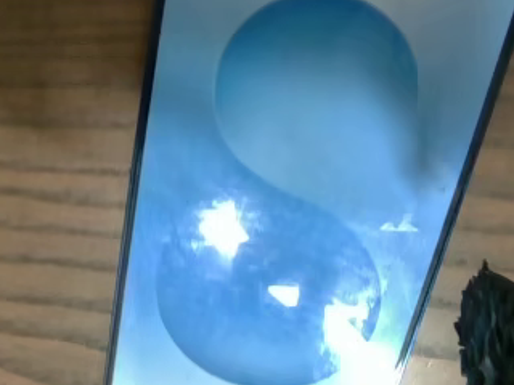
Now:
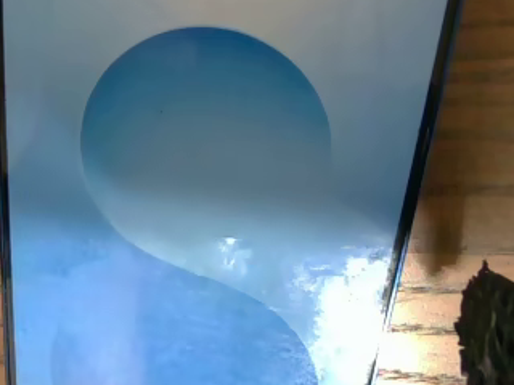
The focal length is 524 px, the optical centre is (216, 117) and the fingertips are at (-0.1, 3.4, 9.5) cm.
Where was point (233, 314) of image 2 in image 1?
[320, 234]
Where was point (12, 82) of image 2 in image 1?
[167, 24]
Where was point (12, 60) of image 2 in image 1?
[171, 5]
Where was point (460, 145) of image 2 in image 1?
out of view
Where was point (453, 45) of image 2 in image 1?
out of view
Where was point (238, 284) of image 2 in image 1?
[327, 209]
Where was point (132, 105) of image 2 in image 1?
[264, 50]
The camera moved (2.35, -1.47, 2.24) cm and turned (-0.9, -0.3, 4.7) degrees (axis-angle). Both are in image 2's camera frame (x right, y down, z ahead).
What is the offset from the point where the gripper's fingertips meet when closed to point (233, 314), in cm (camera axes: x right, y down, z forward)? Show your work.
Match in image 1: (320, 234)
Lens distortion: small
With the camera's turn undone = (320, 234) rotated by (0.9, 0.3, -4.7) degrees = (331, 217)
Parallax in x = 331 - 233 = 98 px
Pixels from centre = 331 - 216 = 115 px
Depth = (focal length * move right - pixels from centre * move ahead) / parallax = (524 * 2.35 - 115 * 2.24) / 98 = (1231.4 - 257.6) / 98 = 973.8 / 98 = 9.9 cm
Right of the camera = (x - centre x) * depth / focal length = (233 - 216) * 9.9 / 524 = 0.3 cm
Down from the camera = (y - centre y) * depth / focal length = (314 - 117) * 9.9 / 524 = 3.7 cm
From the fingertips = (right, down, depth) - fingertips = (0.3, 3.7, 9.9) - (-0.1, 3.4, 9.5) = (0.4, 0.3, 0.4) cm
Would the fingertips close on that exact spot? yes
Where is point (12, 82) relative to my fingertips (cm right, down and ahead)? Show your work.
Match in image 1: (167, 24)
Lens distortion: small
With the camera's turn undone = (167, 24) rotated by (0.9, 0.3, -4.7) degrees = (162, 20)
Parallax in x = 162 - 12 = 150 px
Pixels from centre = 162 - 216 = -54 px
Depth = (focal length * move right - pixels from centre * move ahead) / parallax = (524 * 2.35 - (-54) * 2.24) / 150 = (1231.4 - (-120.96)) / 150 = 1352.36 / 150 = 9.0 cm
Right of the camera = (x - centre x) * depth / focal length = (12 - 216) * 9.0 / 524 = -3.5 cm
Down from the camera = (y - centre y) * depth / focal length = (82 - 117) * 9.0 / 524 = -0.6 cm
From the fingertips = (right, down, depth) - fingertips = (-3.5, -0.6, 9.0) - (-0.1, 3.4, 9.5) = (-3.4, -4.0, -0.5) cm
Would the fingertips close on that exact spot? no
